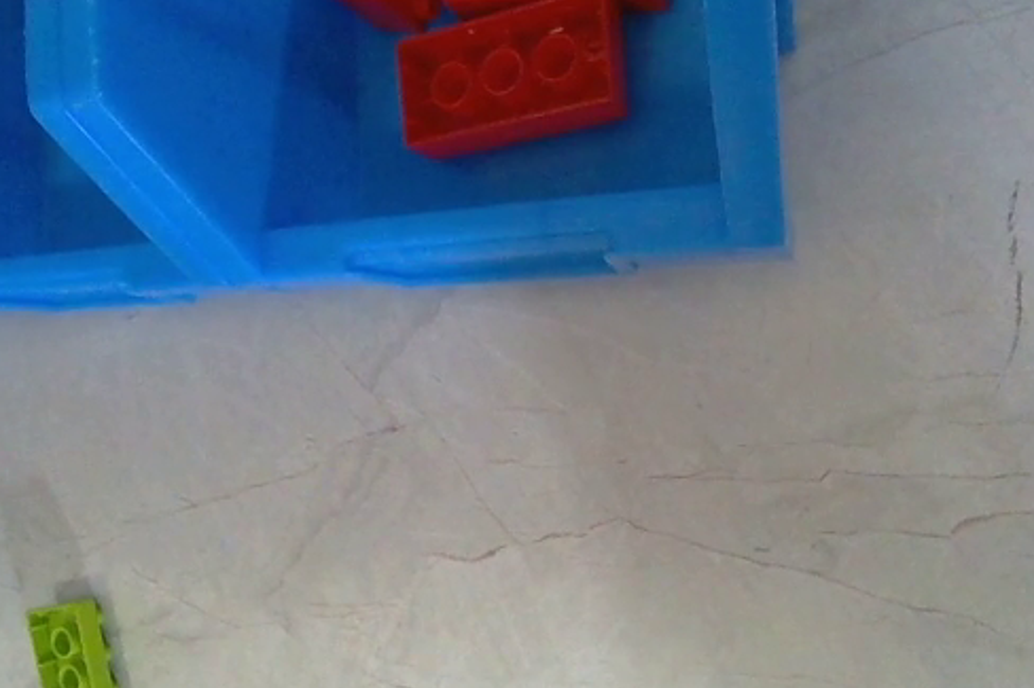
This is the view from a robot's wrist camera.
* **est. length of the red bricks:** 7 cm
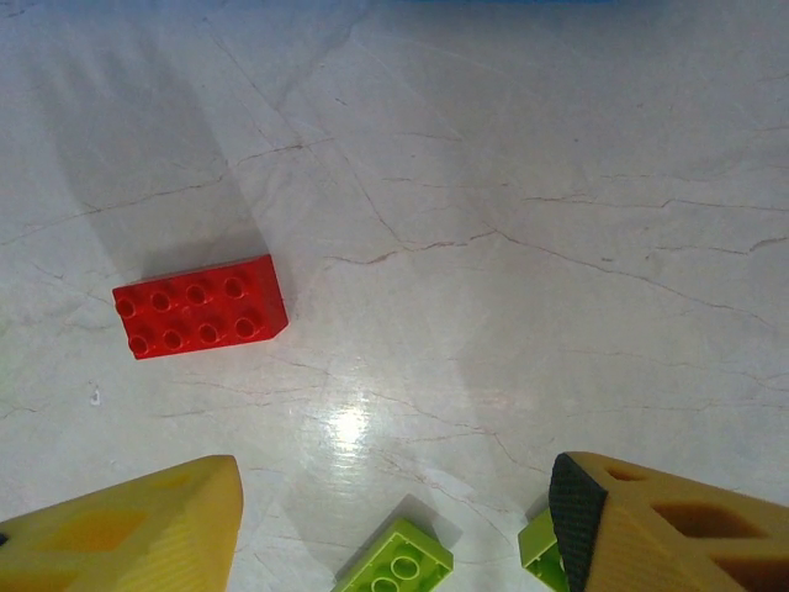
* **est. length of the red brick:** 7 cm
